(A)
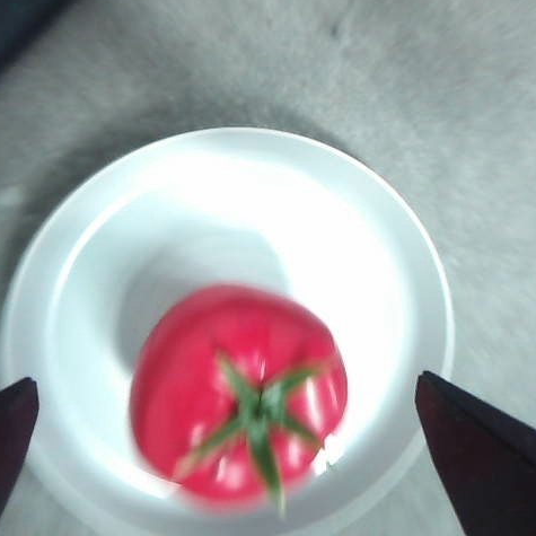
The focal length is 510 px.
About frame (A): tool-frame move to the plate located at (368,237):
0.056 m right, then 0.008 m up, then 0.098 m forward
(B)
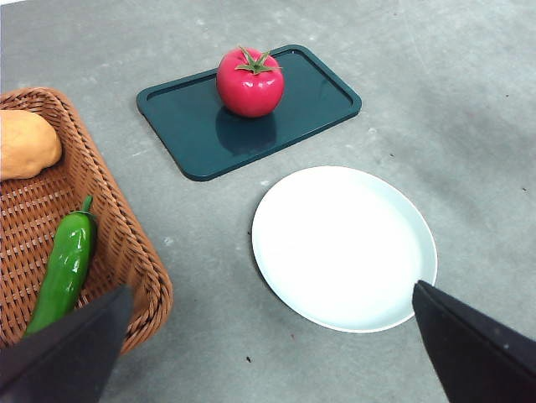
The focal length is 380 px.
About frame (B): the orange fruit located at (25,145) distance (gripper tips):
0.331 m
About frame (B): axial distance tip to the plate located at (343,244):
0.247 m
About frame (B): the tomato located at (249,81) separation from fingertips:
0.356 m
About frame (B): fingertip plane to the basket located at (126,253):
0.168 m
